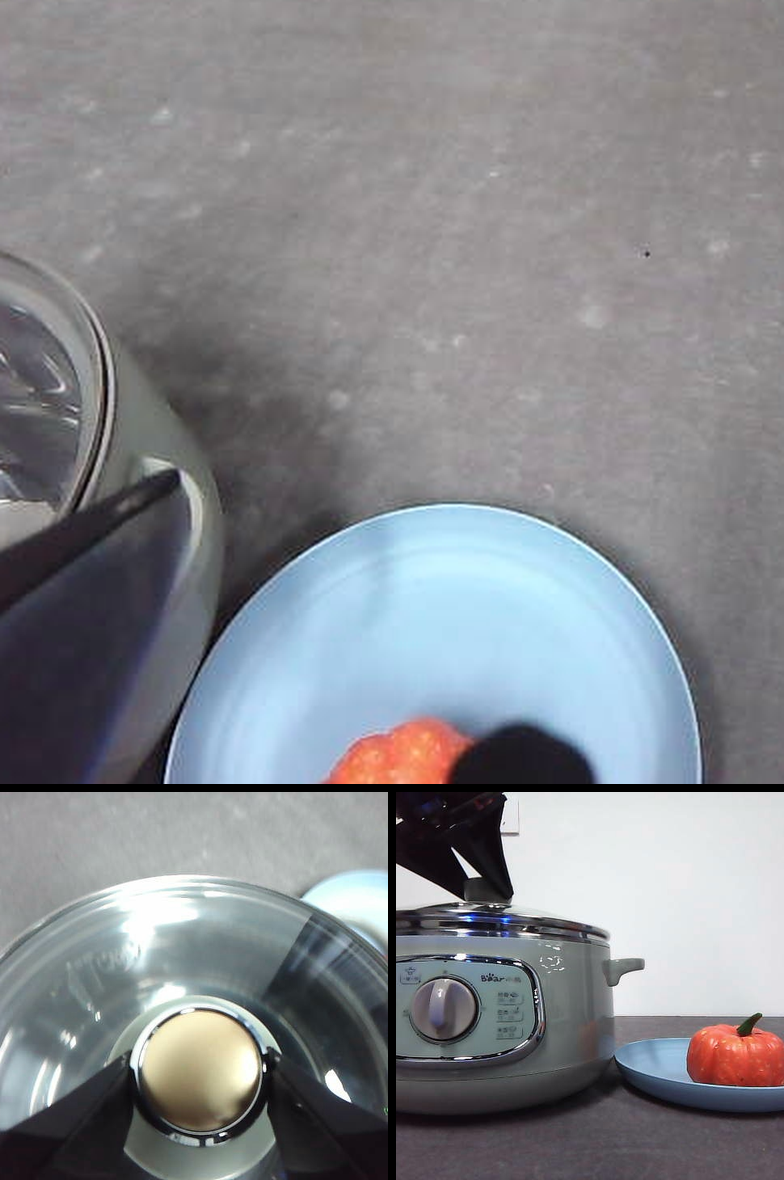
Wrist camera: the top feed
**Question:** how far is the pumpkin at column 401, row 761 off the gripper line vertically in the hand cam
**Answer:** Down 17.5 centimetres

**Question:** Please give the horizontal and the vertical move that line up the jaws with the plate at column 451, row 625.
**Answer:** Left 2.3 centimetres, down 19.2 centimetres

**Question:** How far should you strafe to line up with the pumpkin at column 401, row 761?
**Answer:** Left 3.5 centimetres

